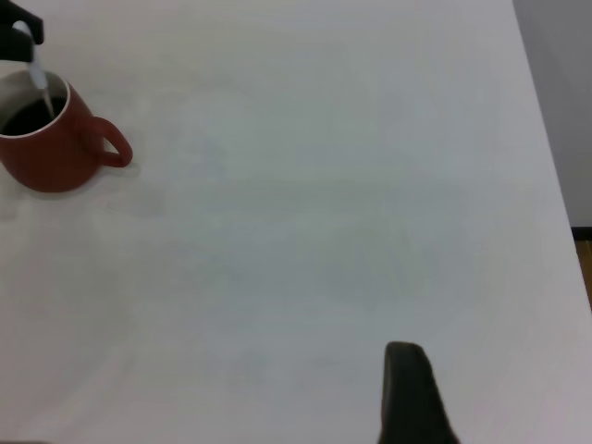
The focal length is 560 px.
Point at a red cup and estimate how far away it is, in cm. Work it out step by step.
Position in the image: (52, 159)
Edge pixels: (66, 81), (66, 191)
Span in the image = 191 - 81 = 110 px
Real span ≈ 10.7 cm
Distance from the camera = focal length * real span / span in the image = 560 * 10.7 / 110 = 54.5 cm
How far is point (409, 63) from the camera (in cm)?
65.7
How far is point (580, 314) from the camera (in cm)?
50.8
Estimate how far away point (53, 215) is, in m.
0.556
